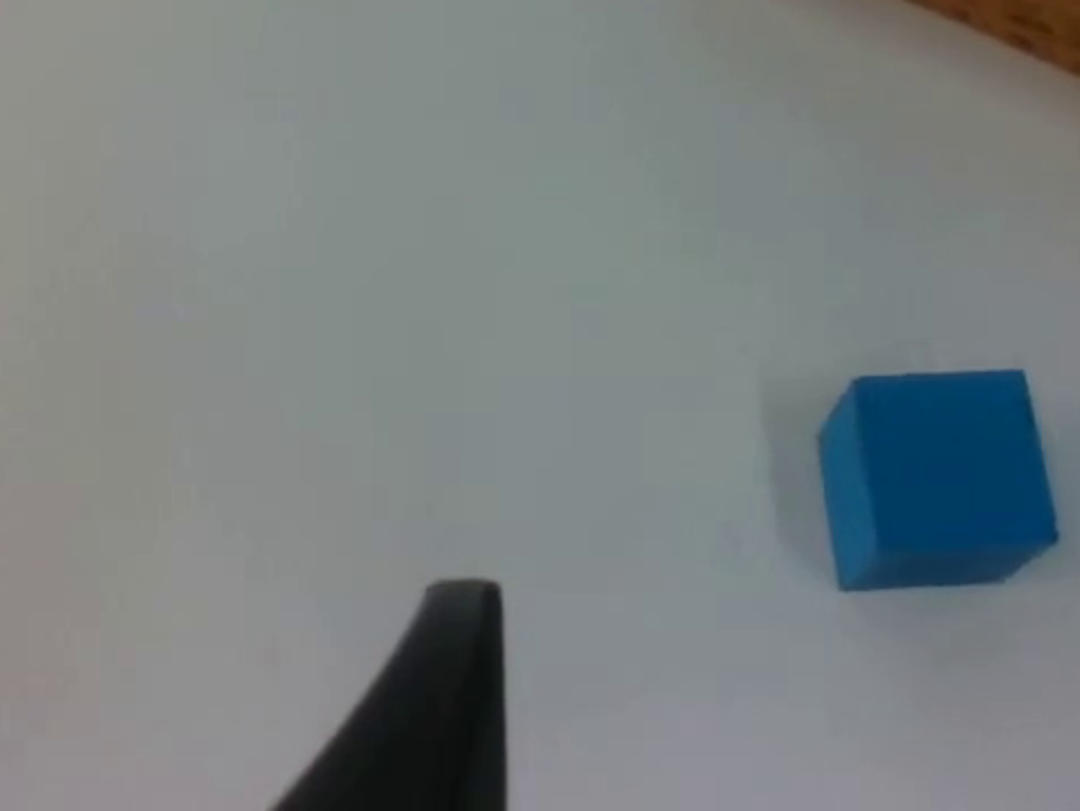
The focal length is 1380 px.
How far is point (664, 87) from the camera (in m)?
0.483
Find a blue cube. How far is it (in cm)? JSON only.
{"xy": [933, 476], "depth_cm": 37.3}
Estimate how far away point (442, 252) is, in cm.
45.2
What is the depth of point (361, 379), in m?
0.431
